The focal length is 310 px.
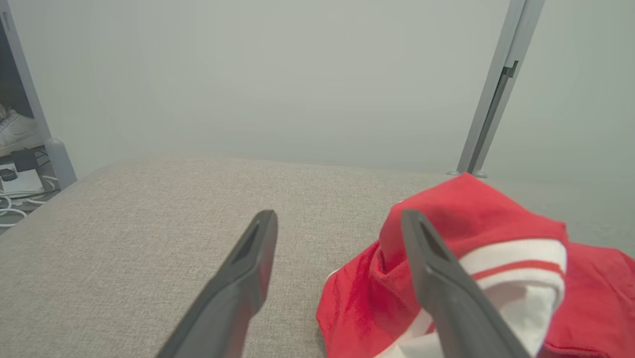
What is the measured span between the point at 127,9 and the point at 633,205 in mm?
926

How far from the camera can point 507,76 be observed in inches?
26.00

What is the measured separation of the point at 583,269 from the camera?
0.152m

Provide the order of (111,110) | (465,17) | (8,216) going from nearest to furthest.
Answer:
1. (465,17)
2. (111,110)
3. (8,216)

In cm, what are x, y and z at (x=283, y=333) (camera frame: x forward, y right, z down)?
(20.9, -2.3, 10.4)

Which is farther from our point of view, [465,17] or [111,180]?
[465,17]

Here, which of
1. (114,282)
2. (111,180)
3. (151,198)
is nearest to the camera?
(114,282)

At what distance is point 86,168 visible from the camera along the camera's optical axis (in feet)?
2.683

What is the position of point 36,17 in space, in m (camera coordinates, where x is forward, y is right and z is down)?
(0.655, -0.554, -0.319)

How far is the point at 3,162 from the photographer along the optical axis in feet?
3.700

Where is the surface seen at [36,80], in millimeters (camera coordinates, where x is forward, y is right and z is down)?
(718, -606, -214)

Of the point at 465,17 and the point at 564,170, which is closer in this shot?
the point at 465,17

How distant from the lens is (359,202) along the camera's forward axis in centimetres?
36.1

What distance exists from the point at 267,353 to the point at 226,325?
0.503 ft

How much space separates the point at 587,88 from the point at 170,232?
85.7cm

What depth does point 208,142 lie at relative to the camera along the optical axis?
0.766 meters

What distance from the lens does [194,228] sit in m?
0.307

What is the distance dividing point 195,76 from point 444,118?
1.798 ft

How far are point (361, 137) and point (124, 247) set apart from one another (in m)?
0.552

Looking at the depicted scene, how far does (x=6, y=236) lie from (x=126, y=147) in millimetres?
507

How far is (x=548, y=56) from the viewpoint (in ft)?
2.068

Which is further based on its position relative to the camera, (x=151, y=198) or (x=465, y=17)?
(x=465, y=17)

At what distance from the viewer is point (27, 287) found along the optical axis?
24.5cm
